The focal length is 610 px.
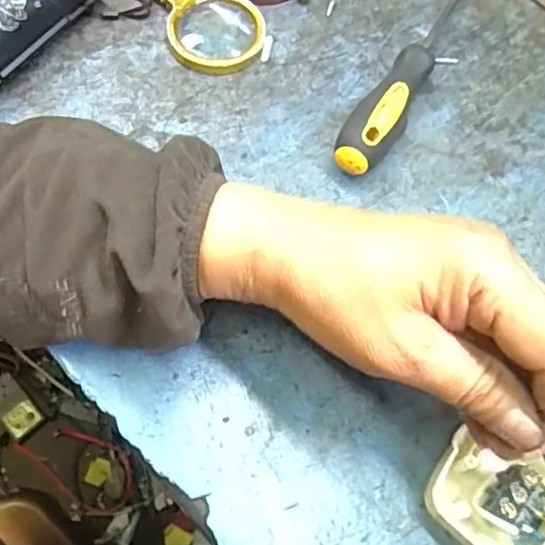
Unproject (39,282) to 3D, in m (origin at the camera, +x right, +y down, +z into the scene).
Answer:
(-0.107, 0.005, 0.273)

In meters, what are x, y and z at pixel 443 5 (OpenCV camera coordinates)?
(0.130, -0.204, 0.466)

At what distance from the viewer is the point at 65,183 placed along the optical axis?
0.267 m

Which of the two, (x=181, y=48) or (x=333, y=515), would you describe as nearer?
(x=333, y=515)

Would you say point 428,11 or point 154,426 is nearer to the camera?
point 154,426

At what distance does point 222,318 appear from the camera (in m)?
0.347

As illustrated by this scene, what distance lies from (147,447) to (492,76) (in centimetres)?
33.8

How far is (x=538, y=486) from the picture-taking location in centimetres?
29.9

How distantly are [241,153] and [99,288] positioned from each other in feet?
0.516

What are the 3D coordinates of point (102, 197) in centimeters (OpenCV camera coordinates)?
(-7.4, -3.3, 26.0)

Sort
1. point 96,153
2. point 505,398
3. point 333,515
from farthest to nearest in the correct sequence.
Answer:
point 333,515
point 96,153
point 505,398

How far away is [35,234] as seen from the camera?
10.48 inches

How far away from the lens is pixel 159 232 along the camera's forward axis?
0.832ft

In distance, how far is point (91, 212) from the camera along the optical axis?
0.858 ft

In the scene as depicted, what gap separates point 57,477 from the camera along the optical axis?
3.524 feet

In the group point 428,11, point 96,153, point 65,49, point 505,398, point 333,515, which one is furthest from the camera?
point 428,11

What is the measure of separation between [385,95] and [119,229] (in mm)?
206

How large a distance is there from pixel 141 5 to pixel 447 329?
32.8cm

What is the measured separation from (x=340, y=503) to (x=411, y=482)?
0.122ft

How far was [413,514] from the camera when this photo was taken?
316 millimetres

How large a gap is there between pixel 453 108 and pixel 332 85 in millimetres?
84

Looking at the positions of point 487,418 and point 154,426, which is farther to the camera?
point 154,426

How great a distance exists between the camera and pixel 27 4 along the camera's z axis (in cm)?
37.0
